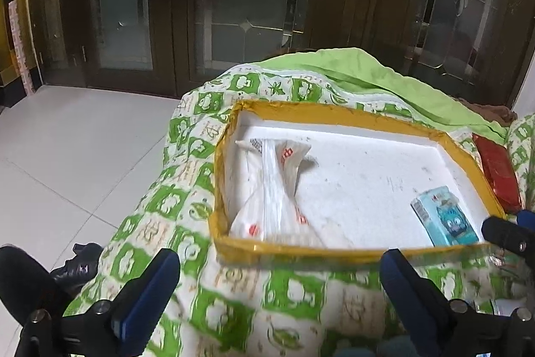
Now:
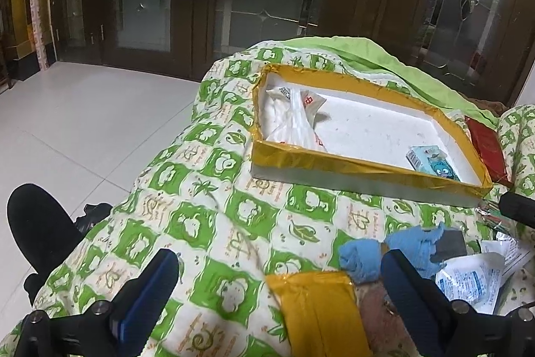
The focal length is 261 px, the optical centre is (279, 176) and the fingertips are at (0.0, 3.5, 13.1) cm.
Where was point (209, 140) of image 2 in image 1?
[172, 212]
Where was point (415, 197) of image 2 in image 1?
[421, 263]
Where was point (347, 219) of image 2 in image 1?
[338, 312]
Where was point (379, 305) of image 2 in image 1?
out of view
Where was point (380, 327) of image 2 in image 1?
out of view
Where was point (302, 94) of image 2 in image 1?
[278, 149]
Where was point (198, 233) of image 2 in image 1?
[164, 343]
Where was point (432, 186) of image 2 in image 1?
[442, 255]
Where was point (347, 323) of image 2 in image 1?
out of view
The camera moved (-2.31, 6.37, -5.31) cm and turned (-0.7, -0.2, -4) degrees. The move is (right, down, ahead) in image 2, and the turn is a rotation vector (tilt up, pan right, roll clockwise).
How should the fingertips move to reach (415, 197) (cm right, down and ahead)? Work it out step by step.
In image 1: (421, 263)
Lens distortion: too large to triangulate
Depth ~ 25.4 cm
Right of the camera ~ 14.6 cm
Down from the camera ~ 2.2 cm
Offset = (right, down, depth) - fingertips = (14.6, 2.2, 25.4) - (0.0, 3.5, 13.1) = (14.6, -1.3, 12.3) cm
Would closing now pinch that exact spot? no
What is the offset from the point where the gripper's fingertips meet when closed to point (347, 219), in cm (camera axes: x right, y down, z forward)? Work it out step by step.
In image 1: (338, 312)
Lens distortion: too large to triangulate
Depth ~ 22.8 cm
Right of the camera ~ 6.1 cm
Down from the camera ~ 3.9 cm
Offset = (right, down, depth) - fingertips = (6.1, 3.9, 22.8) - (0.0, 3.5, 13.1) = (6.1, 0.4, 9.7) cm
Would closing now pinch that exact spot? no
